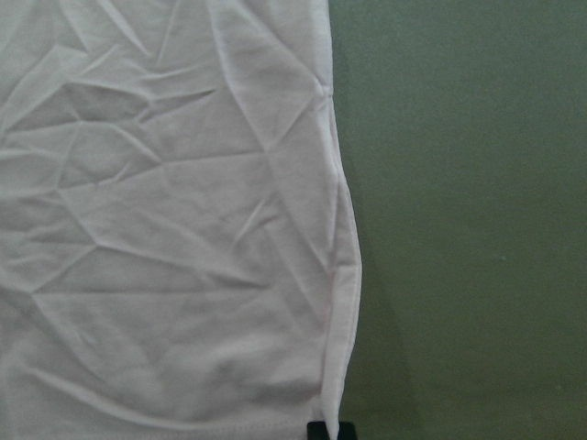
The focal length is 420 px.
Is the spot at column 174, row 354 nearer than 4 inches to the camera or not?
No.
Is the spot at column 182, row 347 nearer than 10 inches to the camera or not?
Yes.
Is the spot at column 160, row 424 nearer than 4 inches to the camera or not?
No.
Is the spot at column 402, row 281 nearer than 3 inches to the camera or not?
No.
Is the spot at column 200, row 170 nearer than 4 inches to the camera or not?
No.
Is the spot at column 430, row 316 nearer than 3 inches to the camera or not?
No.
